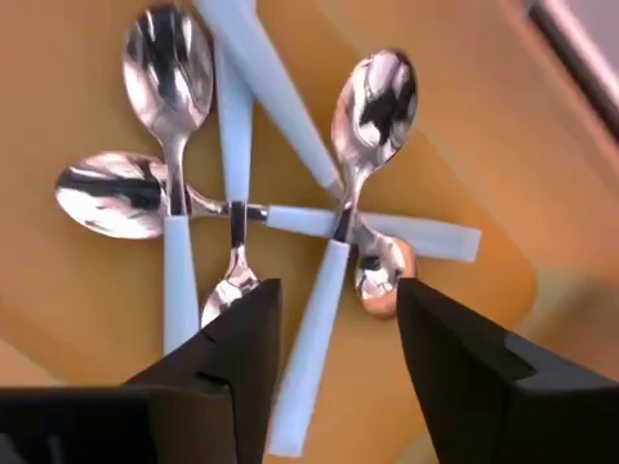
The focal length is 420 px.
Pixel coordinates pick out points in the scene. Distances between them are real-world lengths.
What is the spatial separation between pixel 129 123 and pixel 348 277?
0.10m

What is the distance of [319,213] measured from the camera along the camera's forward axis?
15.8cm

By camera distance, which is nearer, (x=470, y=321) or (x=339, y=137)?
(x=470, y=321)

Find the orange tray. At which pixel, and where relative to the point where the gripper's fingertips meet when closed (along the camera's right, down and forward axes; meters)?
(16, 321), offset (-0.113, 0.013, 0.036)

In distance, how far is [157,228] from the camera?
14.4cm

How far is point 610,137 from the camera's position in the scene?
0.18 m

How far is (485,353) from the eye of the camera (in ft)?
0.22

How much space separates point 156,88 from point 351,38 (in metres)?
0.07

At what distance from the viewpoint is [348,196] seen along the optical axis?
157mm

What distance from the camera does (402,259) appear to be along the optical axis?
16.6cm

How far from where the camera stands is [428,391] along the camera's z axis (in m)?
0.09

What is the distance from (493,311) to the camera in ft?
0.62

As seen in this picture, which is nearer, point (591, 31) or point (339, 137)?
point (339, 137)

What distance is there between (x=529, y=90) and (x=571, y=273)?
9.2 cm

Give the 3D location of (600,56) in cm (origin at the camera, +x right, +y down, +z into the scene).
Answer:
(12.4, -7.5, 17.7)

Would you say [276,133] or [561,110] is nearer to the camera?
[561,110]

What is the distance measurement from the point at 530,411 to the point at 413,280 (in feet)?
0.16

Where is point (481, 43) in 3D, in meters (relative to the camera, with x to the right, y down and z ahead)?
(0.053, -0.058, 0.129)
